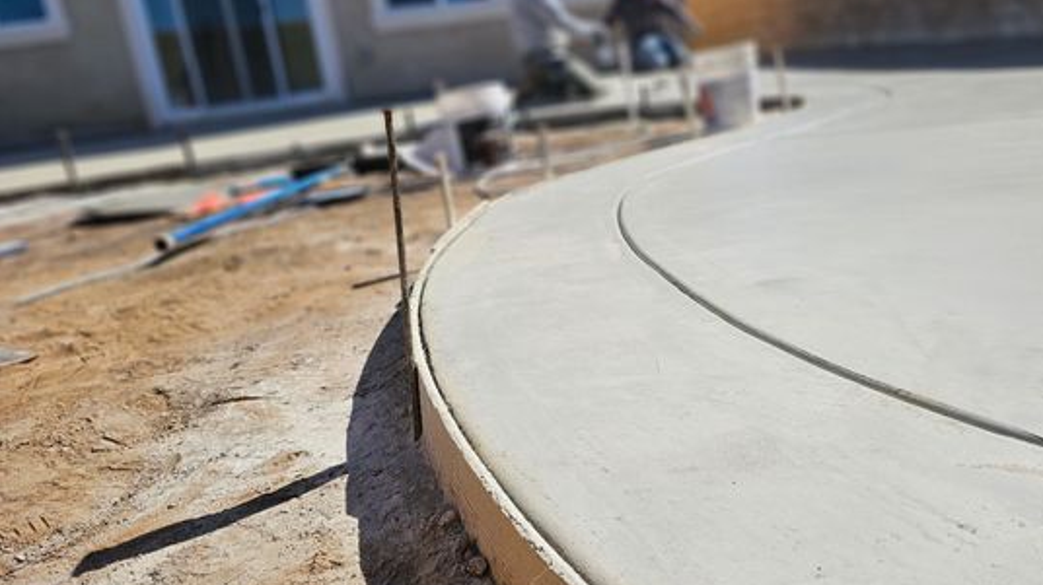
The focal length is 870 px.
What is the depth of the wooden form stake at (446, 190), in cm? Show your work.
Opposite edges: (441, 151), (451, 227)
Actual size ≈ 32.2 cm
Size in the image = √((451 − 441)² + (227 − 151)²) = 77 px
Distance from the camera = focal length × actual size ÷ size in the image = 870 × 32.2 ÷ 77 = 363.8 cm
